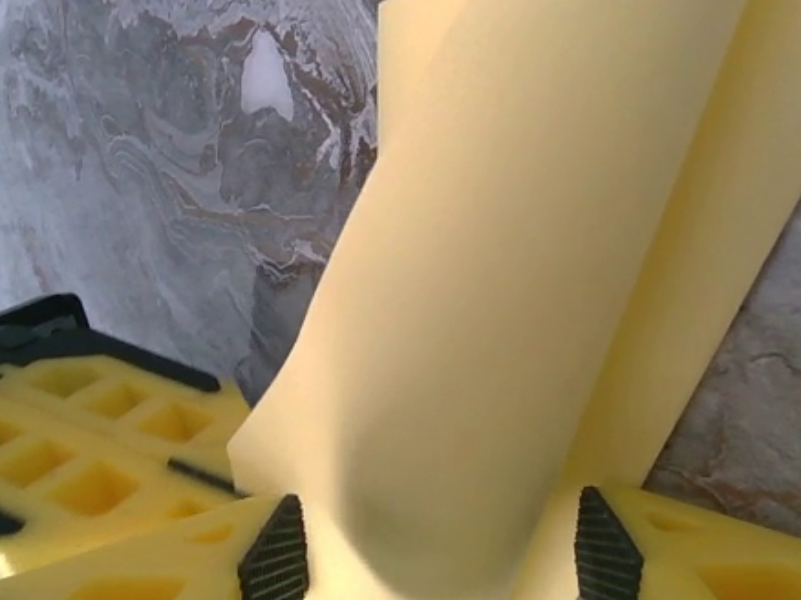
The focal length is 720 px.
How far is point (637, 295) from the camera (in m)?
0.09
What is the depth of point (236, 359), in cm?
17.6
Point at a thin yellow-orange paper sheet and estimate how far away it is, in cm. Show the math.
Position in the image: (417, 417)
Edges: (364, 188), (627, 293)
Span in pixels = √((627 - 364)² + (293 - 188)²) = 283 px
True span ≈ 3.2 cm
Distance from the camera = focal length · true span / span in pixels = 720 · 3.2 / 283 = 8.1 cm
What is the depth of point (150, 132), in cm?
19.7
